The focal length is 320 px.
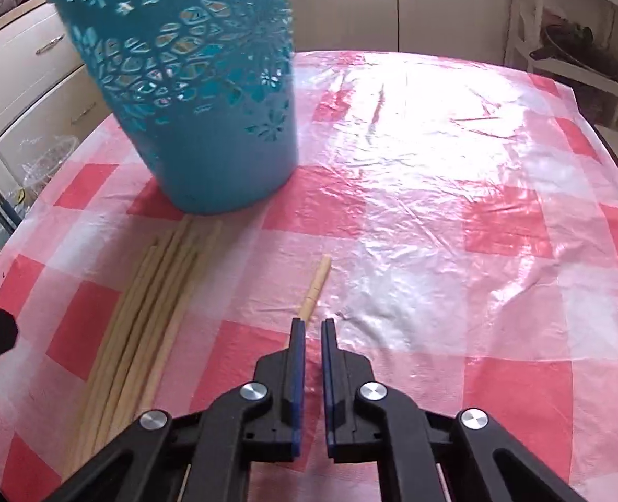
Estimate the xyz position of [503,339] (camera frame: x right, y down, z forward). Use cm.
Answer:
(8.5, 3.9, 11.9)

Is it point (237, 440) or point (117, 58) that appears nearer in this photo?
point (237, 440)

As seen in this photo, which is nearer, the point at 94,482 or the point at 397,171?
the point at 94,482

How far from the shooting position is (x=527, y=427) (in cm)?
9.2

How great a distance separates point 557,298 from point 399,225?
0.09 meters

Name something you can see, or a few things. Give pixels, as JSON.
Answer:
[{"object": "white rack", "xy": [575, 6]}]

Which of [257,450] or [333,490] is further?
[333,490]

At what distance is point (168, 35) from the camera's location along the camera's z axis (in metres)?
0.10

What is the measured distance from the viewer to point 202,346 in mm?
139

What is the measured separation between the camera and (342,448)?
0.06 m

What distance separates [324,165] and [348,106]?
0.08m

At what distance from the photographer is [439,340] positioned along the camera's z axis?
0.410ft

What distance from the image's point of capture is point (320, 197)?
0.19m

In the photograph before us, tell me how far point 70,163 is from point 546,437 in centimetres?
42.1

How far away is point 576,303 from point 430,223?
93 millimetres

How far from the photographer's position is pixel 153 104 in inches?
4.79

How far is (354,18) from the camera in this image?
85.5cm

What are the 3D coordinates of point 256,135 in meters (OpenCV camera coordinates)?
(-0.027, -0.060, 0.158)
